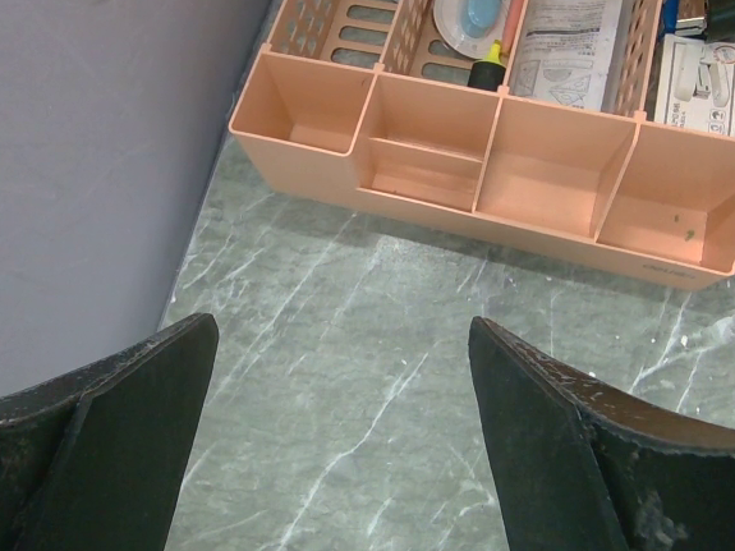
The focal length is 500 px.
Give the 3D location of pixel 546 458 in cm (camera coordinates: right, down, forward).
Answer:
(2.7, 2.8, 7.6)

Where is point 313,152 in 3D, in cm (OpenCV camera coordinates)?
(-3.4, -7.7, 31.2)

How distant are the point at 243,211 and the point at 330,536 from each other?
0.244 metres

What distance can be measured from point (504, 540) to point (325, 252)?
0.957 feet

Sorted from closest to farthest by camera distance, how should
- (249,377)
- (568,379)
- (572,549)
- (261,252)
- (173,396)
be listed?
(572,549) < (568,379) < (173,396) < (249,377) < (261,252)

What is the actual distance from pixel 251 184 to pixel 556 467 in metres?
0.367

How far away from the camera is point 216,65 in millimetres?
408

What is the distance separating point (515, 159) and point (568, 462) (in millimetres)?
315

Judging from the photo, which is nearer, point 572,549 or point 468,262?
point 572,549

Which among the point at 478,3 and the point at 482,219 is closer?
the point at 482,219

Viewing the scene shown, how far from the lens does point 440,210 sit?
34.0 centimetres

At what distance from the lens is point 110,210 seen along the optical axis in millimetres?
330

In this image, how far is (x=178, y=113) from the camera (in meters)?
0.375

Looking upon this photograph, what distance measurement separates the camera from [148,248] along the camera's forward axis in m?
0.376

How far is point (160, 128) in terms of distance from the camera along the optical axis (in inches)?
14.17

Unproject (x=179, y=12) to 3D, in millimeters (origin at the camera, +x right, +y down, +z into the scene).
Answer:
(-135, -189, 351)

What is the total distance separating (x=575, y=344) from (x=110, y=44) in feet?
1.170

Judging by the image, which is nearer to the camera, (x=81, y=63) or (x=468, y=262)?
(x=81, y=63)

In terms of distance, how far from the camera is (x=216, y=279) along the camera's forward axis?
38.5 cm

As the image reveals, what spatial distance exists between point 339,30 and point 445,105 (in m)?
0.161

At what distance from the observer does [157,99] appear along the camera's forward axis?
1.149 ft

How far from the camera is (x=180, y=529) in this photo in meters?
0.339

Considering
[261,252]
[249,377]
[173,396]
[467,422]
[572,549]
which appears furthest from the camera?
[261,252]
